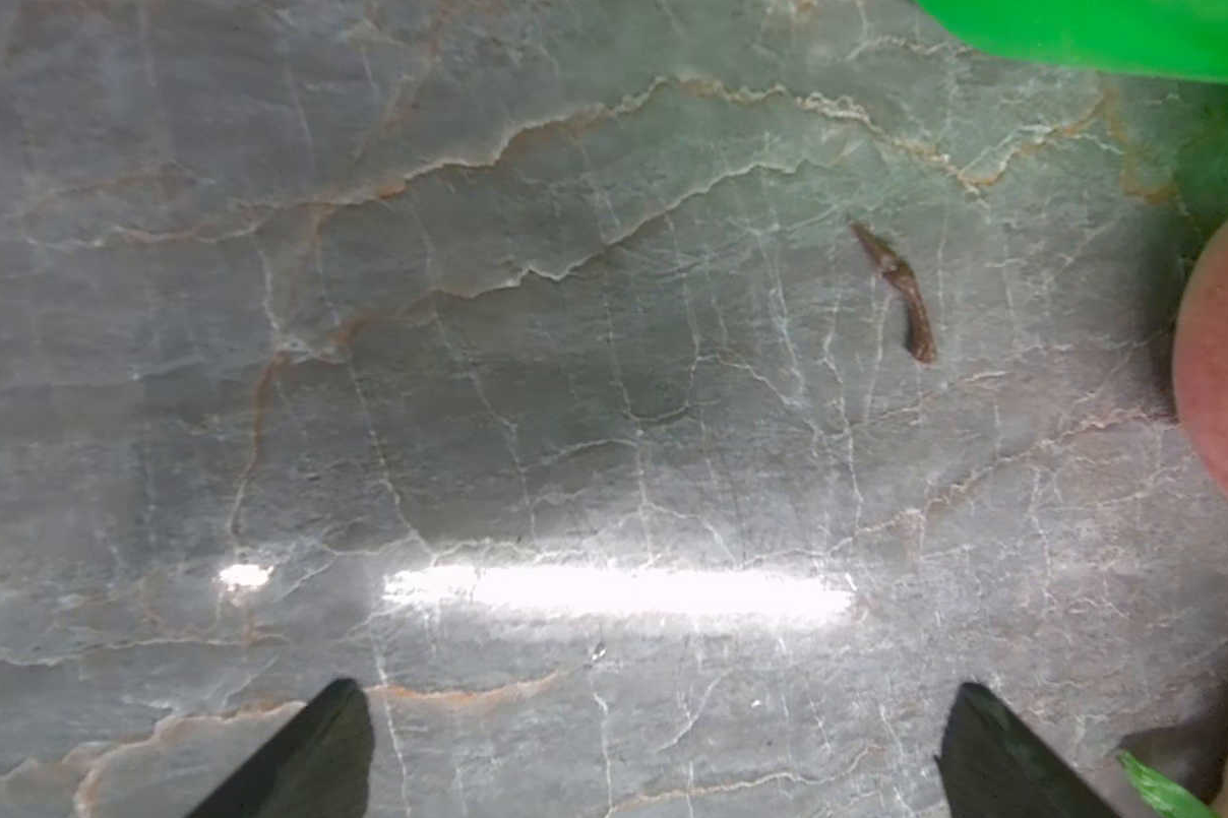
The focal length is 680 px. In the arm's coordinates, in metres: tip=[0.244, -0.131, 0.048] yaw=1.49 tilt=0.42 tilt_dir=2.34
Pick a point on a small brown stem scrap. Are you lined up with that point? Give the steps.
Small brown stem scrap: pixel (892, 266)
Where the gripper would land: (586, 576)
Offset right in the image ~ 0.062 m
Offset up in the image ~ 0.056 m
Image right, in the arm's axes = (cos(yaw), sin(yaw)) = (cos(1.49), sin(1.49)) = (0.081, 0.997)
Image up, in the arm's axes = (-sin(yaw), cos(yaw)) = (-0.997, 0.081)
Move = offset right * image right + offset up * image up = 0.062 * (0.081, 0.997) + 0.056 * (-0.997, 0.081) = (-0.051, 0.066) m
Target = tip + move = (0.244, -0.131) + (-0.051, 0.066) = (0.193, -0.065) m
Length of the move = sqrt((-0.051)**2 + 0.066**2) = 0.083 m
Lined up (within 0.02 m)? 0.083 >= 0.02, so no
